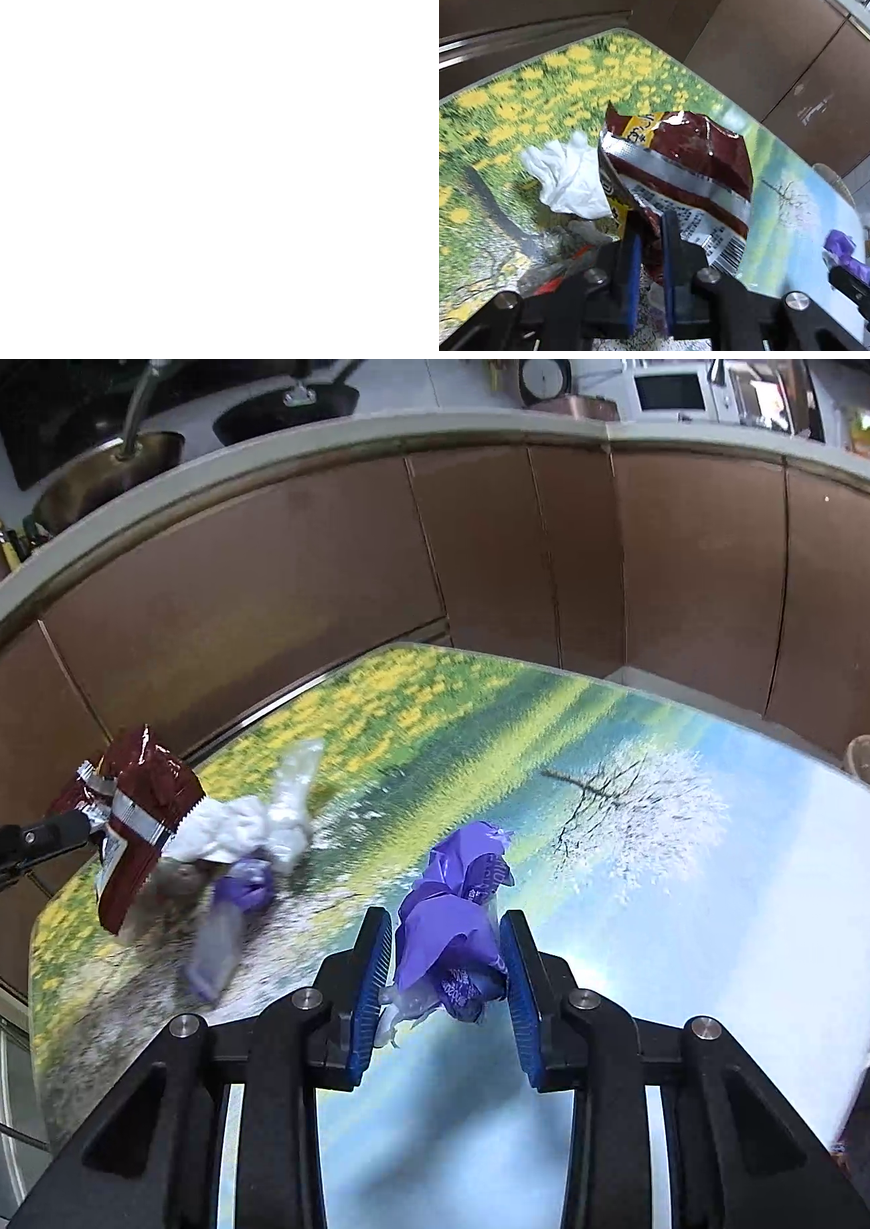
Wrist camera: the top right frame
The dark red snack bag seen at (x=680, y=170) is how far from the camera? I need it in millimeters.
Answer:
127 millimeters
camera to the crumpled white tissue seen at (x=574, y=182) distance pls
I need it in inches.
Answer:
7.9 inches
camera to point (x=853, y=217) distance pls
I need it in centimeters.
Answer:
44.3 centimeters
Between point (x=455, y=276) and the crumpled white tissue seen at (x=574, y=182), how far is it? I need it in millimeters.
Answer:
114 millimeters
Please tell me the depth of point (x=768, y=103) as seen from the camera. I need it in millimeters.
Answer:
1131 millimeters
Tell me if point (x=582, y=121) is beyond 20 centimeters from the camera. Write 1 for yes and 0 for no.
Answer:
1
